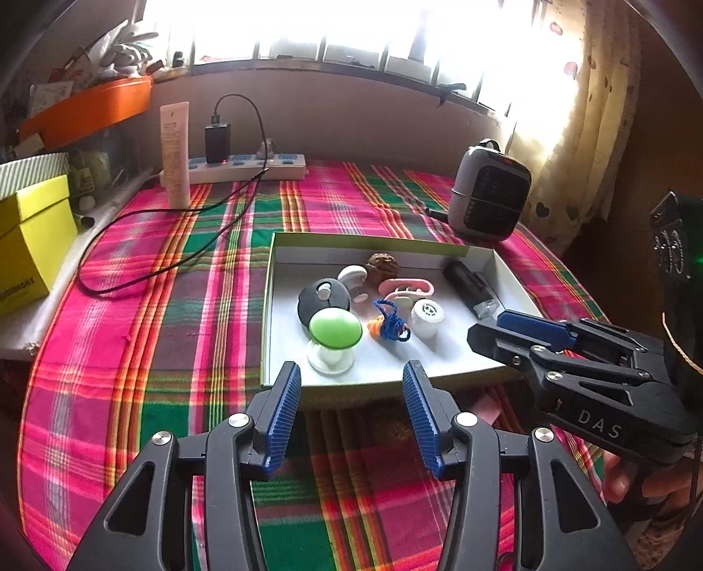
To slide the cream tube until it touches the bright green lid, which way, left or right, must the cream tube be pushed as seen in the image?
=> Right.
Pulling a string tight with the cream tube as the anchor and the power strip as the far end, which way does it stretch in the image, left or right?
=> Right.
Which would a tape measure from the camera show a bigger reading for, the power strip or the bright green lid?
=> The power strip.
